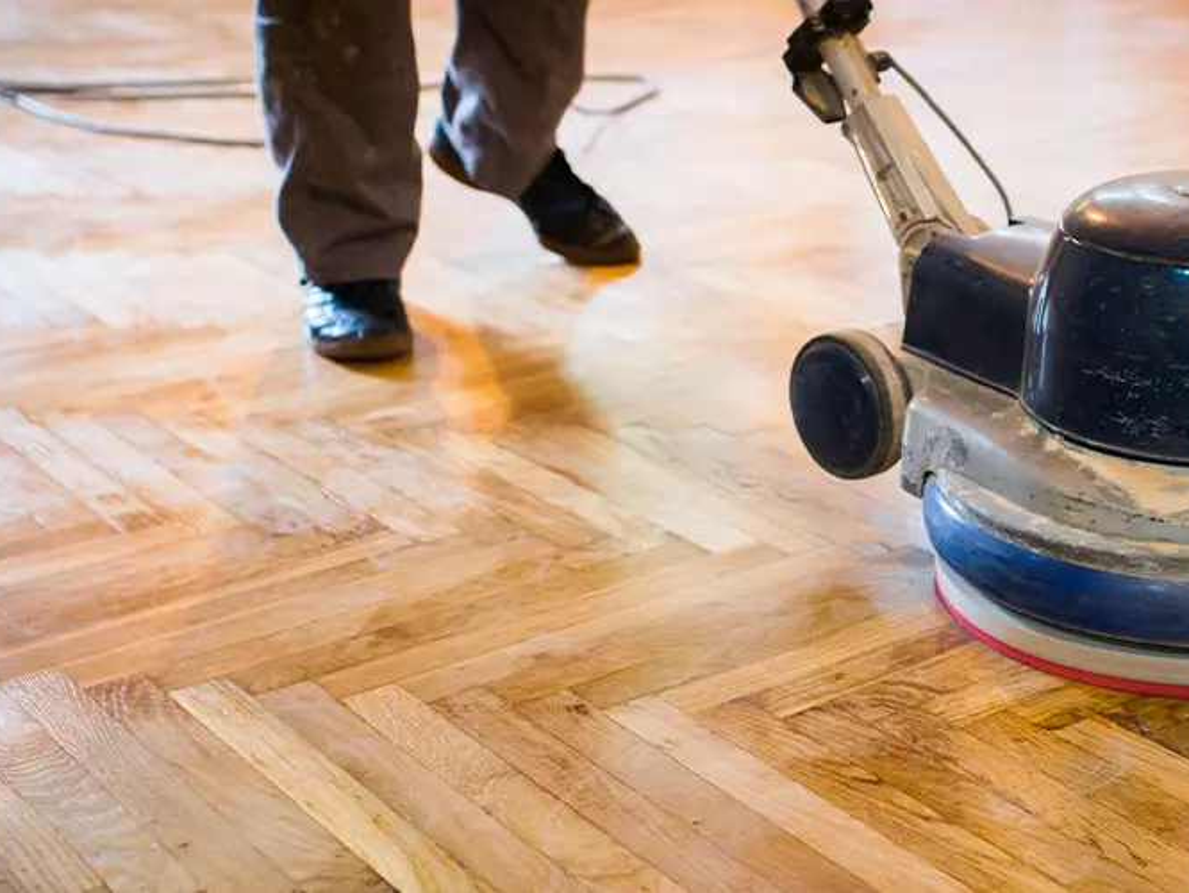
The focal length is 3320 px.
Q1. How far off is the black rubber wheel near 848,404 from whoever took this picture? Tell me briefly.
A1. The camera is separated from the black rubber wheel near 848,404 by 2.61 m.

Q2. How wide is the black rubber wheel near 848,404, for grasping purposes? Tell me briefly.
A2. Width-wise, the black rubber wheel near 848,404 comes in at 0.12 m.

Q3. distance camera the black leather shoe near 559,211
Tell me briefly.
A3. The estimated depth of the black leather shoe near 559,211 from the camera is 3.60 m.

